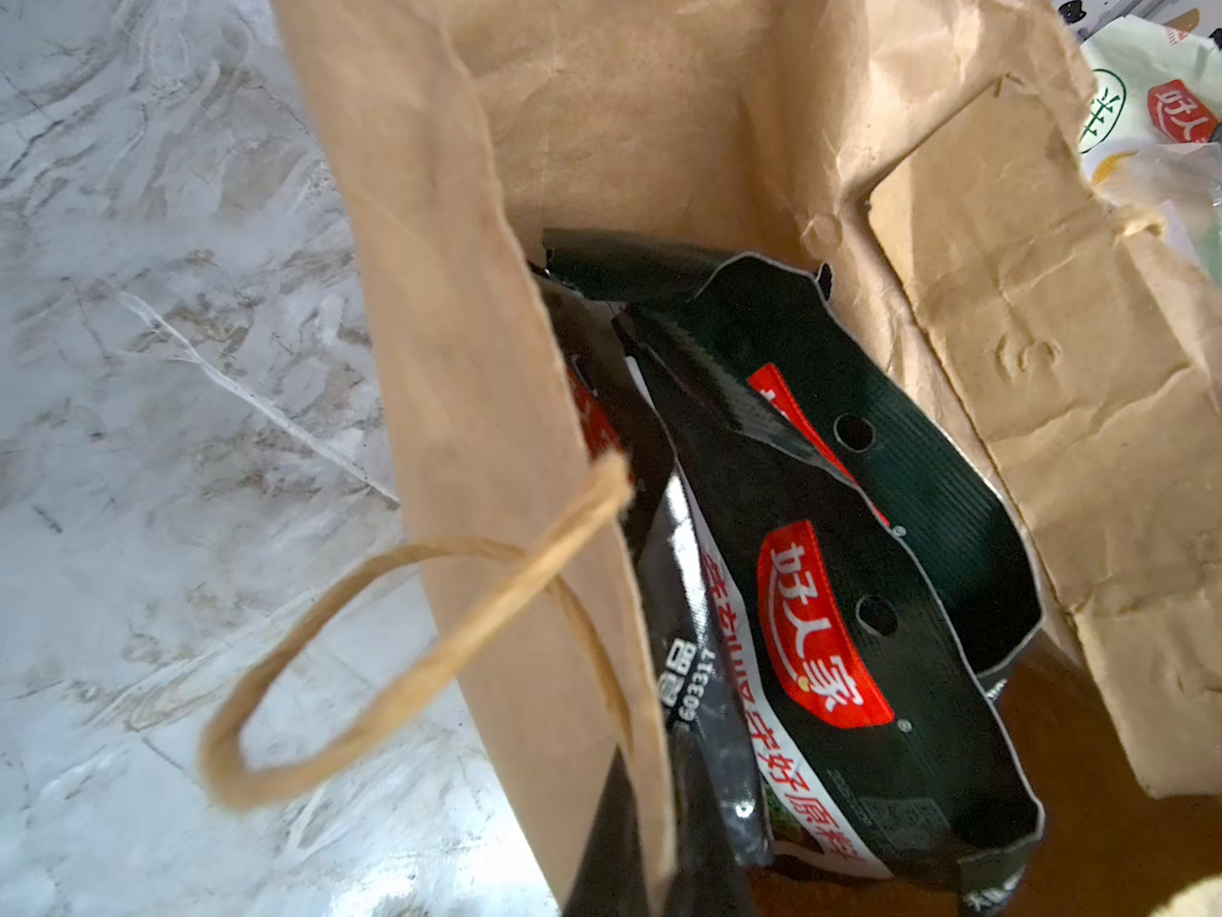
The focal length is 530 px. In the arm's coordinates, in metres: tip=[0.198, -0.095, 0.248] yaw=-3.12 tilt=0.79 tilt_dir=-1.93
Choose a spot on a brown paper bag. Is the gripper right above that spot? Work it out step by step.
Brown paper bag: at (1061, 297)
Spot straight below the gripper: (524, 654)
Offset right in the picture ~ 0.115 m
Offset up in the picture ~ 0.103 m
Picture right, in the arm's axes = (cos(yaw), sin(yaw)) = (cos(-3.12), sin(-3.12)) = (-1.000, -0.022)
Picture up, in the arm's axes = (-sin(yaw), cos(yaw)) = (0.022, -1.000)
Move = offset right * picture right + offset up * picture up = 0.115 * (-1.000, -0.022) + 0.103 * (0.022, -1.000) = (-0.113, -0.106) m
New position = tip + move = (0.198, -0.095) + (-0.113, -0.106) = (0.085, -0.201) m
Length of the move = sqrt((-0.113)**2 + (-0.106)**2) = 0.155 m
Lined up (within 0.02 m)? 0.155 >= 0.02, so no
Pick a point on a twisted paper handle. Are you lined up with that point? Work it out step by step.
Twisted paper handle: at (242, 786)
Spot straight below the gripper: (524, 654)
Offset right in the picture ~ -0.129 m
Offset up in the picture ~ -0.051 m
Picture right, in the arm's axes = (cos(yaw), sin(yaw)) = (cos(-3.12), sin(-3.12)) = (-1.000, -0.022)
Picture up, in the arm's axes = (-sin(yaw), cos(yaw)) = (0.022, -1.000)
Move = offset right * picture right + offset up * picture up = -0.129 * (-1.000, -0.022) + (-0.051) * (0.022, -1.000) = (0.128, 0.054) m
New position = tip + move = (0.198, -0.095) + (0.128, 0.054) = (0.326, -0.041) m
Length of the move = sqrt(0.128**2 + 0.054**2) = 0.139 m
Lined up (within 0.02 m)? 0.139 >= 0.02, so no
